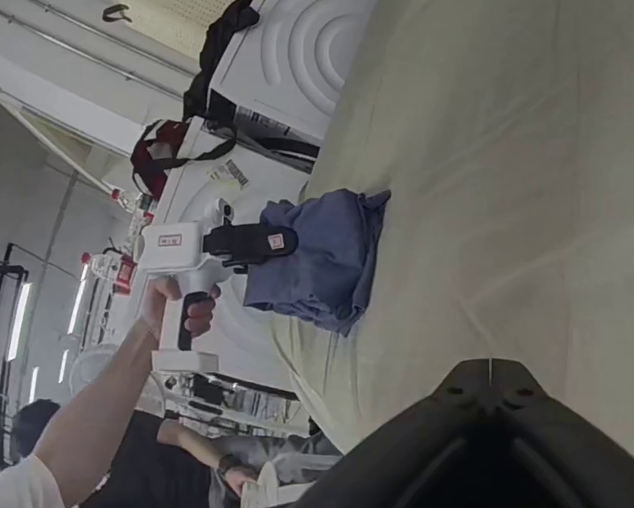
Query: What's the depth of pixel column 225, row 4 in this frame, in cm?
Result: 137.3
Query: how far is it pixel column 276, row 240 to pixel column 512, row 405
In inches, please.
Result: 20.6
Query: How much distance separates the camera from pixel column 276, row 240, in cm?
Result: 59.8
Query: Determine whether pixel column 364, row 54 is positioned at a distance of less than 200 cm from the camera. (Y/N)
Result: Y
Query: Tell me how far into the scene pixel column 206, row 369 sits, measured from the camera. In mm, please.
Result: 600
